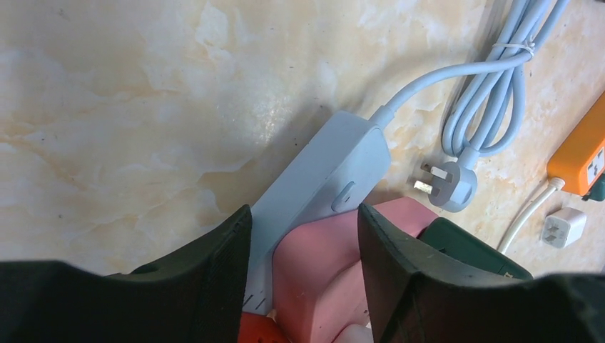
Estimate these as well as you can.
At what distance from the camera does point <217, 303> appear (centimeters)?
8.4
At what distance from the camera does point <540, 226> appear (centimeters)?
39.1
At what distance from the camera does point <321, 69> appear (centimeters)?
17.0
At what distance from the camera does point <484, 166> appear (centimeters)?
28.2
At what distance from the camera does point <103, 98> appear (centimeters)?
12.5
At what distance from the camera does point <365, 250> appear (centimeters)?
13.0
